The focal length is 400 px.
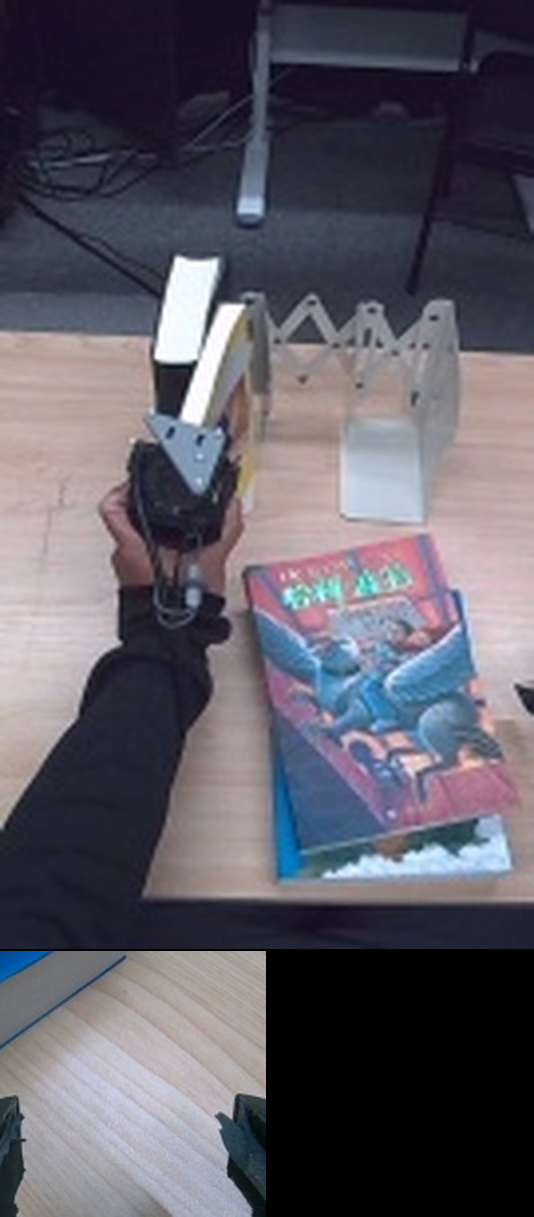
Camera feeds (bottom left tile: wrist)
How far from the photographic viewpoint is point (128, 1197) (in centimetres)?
12.5

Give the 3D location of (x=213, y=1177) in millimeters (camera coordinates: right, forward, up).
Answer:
(26, 134, -31)

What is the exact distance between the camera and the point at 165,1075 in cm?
15.3

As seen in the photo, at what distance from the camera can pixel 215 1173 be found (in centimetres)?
13.5

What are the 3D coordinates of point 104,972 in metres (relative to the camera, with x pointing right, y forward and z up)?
(-0.013, 0.174, 0.048)

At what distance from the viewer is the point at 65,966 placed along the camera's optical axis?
0.14 m

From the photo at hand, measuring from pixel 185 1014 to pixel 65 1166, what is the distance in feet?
0.27

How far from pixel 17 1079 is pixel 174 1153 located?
6.0cm

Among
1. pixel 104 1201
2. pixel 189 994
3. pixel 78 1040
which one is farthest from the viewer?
pixel 189 994

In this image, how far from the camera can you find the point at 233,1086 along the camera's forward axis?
15.6 cm

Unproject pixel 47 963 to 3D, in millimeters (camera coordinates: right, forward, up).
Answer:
(-29, 133, 40)

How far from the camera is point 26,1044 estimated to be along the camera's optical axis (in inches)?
5.85

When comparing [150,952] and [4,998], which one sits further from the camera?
[150,952]

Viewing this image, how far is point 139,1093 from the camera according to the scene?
0.15 m

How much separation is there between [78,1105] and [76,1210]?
3.7 centimetres

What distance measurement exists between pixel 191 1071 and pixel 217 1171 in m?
0.04

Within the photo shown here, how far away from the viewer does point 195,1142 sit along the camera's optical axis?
0.14 metres

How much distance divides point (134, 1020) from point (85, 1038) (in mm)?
23

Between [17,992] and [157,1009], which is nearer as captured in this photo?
[17,992]

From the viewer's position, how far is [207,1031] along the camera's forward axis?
0.554ft

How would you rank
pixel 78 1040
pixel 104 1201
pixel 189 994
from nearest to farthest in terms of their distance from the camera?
1. pixel 104 1201
2. pixel 78 1040
3. pixel 189 994

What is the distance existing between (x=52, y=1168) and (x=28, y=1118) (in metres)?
0.02

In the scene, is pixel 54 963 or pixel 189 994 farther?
pixel 189 994
